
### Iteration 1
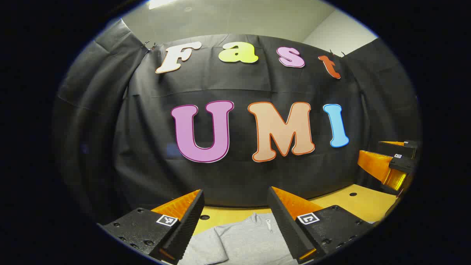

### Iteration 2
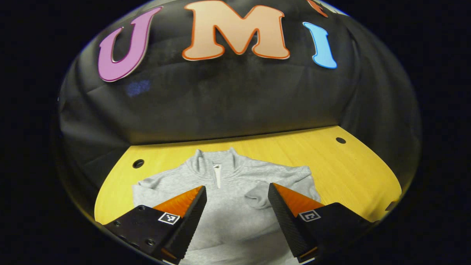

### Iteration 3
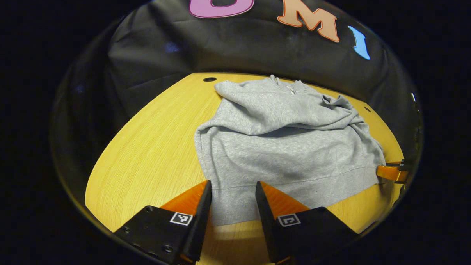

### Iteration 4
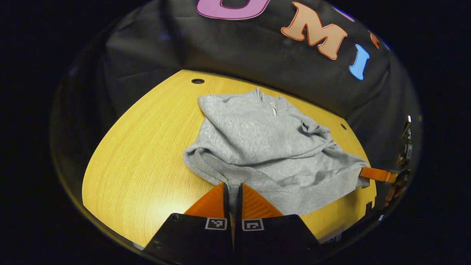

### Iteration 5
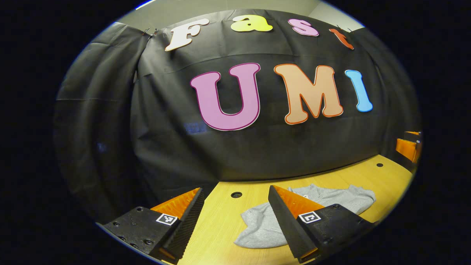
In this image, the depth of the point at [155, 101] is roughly fifty-six centimetres.
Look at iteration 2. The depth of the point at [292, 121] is forty-nine centimetres.
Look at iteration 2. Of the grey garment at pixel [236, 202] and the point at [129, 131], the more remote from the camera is the point at [129, 131].
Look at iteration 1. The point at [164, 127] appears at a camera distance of fifty-seven centimetres.
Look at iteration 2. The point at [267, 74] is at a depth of thirty-seven centimetres.
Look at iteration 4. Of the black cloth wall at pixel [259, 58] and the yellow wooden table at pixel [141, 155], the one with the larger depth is the black cloth wall.
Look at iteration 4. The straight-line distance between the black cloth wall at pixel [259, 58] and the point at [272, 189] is fifty-three centimetres.
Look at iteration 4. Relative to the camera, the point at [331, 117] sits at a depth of fifty-eight centimetres.
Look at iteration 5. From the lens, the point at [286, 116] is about fifty centimetres away.
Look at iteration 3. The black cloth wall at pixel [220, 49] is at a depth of forty-four centimetres.
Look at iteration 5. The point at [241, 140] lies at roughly fifty-five centimetres from the camera.
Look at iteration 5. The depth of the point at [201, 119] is fifty-five centimetres.
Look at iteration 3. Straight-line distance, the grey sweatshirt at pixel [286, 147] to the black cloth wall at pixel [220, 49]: fifty-three centimetres.
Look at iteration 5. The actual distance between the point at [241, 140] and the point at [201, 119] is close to twenty-one centimetres.
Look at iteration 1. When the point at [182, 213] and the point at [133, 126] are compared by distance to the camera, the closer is the point at [182, 213].
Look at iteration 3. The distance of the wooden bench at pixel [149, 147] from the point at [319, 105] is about thirty-seven centimetres.
